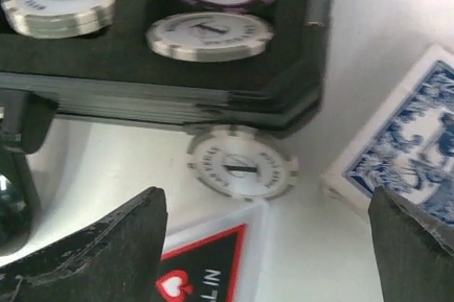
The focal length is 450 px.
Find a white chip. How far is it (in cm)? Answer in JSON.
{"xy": [203, 37], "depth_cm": 13.7}
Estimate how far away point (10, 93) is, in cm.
14.1
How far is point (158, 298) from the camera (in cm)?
16.3
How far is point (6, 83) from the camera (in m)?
0.139
